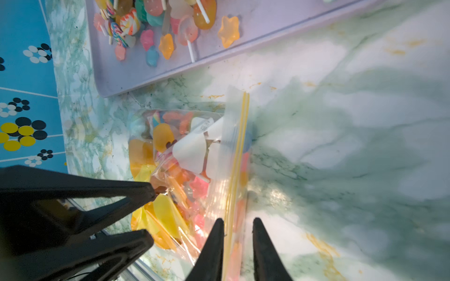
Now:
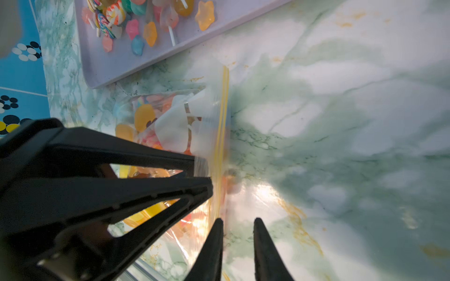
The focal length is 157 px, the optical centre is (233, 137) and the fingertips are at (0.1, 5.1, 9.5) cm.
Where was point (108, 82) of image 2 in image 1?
[121, 92]
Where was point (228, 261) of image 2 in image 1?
out of view
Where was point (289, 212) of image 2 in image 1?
[319, 248]
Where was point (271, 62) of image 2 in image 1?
[304, 86]
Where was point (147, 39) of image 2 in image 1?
[163, 52]
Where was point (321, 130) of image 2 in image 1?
[361, 166]
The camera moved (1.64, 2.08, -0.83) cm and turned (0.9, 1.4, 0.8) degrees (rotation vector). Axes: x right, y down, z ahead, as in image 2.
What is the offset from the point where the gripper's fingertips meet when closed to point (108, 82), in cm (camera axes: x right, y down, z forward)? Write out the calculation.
In image 1: (121, 92)
Lens distortion: small
Corrected for the turn = (121, 92) rotated by (-0.9, -1.4, -0.8) degrees = (115, 95)
Disparity in y = 95 − 82 = 13 px
Pixels from centre = 95 − 137 = -42 px
Depth = (focal length × move down − pixels from centre × move ahead) / disparity = (157 × 2.08 − (-42) × (-0.83)) / 13 = (326.56 − 34.86) / 13 = 291.7 / 13 = 22.4 cm
Right of the camera ≈ -17.9 cm
Down from the camera ≈ -7.4 cm
Offset = (right, down, depth) − fingertips = (-17.9, -7.4, 22.4) − (0.1, 5.1, 9.5) = (-18.0, -12.5, 12.9) cm
If I closed now, would that point be between the fingertips? no
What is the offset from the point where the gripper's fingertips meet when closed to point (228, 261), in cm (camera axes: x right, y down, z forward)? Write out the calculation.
In image 1: out of view, so can't triangulate
Depth ≈ 14.9 cm
Right of the camera ≈ -0.5 cm
Down from the camera ≈ 11.0 cm
Offset = (right, down, depth) − fingertips = (-0.5, 11.0, 14.9) − (0.1, 5.1, 9.5) = (-0.6, 5.9, 5.4) cm
If I closed now, would that point be between the fingertips? no
